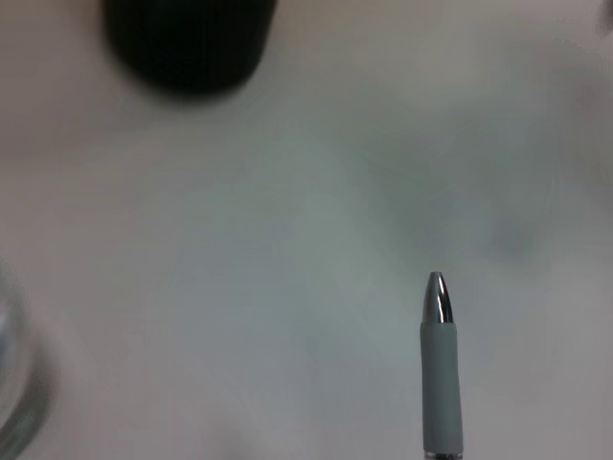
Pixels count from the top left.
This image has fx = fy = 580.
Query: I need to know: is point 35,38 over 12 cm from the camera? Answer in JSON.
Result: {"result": true}
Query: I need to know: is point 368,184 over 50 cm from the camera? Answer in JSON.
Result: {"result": false}
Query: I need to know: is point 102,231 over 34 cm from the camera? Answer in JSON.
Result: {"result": false}
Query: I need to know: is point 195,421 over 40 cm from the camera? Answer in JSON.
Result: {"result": false}
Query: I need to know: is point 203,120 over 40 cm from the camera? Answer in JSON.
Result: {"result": false}
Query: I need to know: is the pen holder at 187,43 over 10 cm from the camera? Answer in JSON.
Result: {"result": true}
